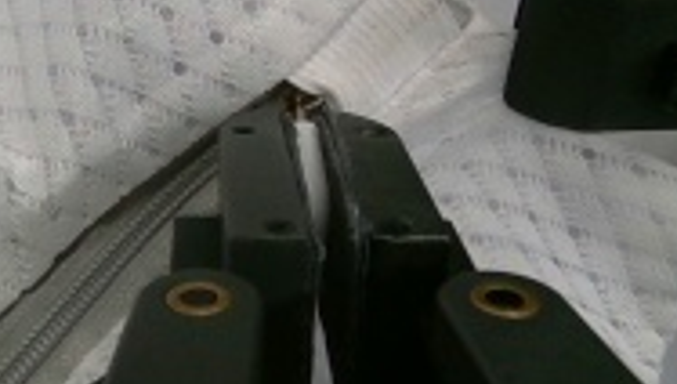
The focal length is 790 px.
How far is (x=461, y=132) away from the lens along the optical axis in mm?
169

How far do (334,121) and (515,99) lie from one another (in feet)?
0.243

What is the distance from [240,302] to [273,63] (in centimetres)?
7.6

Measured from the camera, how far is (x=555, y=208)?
0.161m

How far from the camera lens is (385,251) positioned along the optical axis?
0.261 feet

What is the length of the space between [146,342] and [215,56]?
0.081m

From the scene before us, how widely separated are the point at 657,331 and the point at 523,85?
5.4 cm

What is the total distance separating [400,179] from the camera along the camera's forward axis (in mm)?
92

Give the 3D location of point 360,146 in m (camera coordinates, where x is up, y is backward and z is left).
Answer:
(0.006, -0.100, -0.002)

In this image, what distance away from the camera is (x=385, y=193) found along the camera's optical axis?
88mm

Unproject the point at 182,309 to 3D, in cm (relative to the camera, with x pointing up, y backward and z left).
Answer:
(-1.1, -7.0, 1.4)

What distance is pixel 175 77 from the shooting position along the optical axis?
13.6 centimetres

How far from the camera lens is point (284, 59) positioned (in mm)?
141

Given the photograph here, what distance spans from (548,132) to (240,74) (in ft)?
0.225

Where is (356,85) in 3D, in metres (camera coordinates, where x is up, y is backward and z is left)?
(0.022, -0.160, -0.003)

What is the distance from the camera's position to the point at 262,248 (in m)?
0.079

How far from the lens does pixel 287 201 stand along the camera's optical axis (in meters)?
0.087

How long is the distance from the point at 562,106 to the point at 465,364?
106mm
